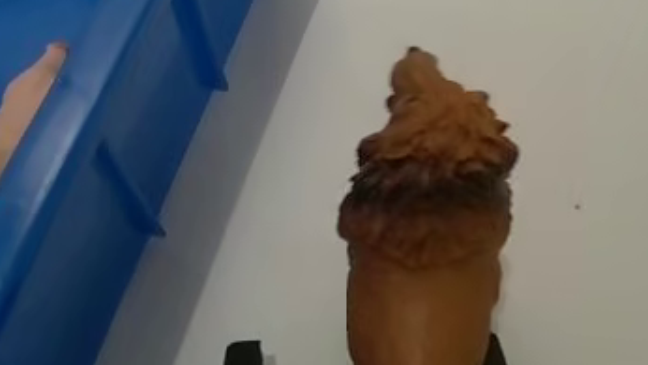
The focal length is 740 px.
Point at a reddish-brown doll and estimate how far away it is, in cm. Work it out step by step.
Position in the image: (424, 218)
Edges: (351, 273), (497, 297)
Size in the image = sqrt((497 - 351)^2 + (297 - 273)^2) = 148 px
True size: about 3.0 cm
Distance from the camera = focal length * true size / size in the image = 740 * 3.0 / 148 = 15.0 cm
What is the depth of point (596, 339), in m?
0.18
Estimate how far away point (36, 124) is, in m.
0.13
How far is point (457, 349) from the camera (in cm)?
14.3
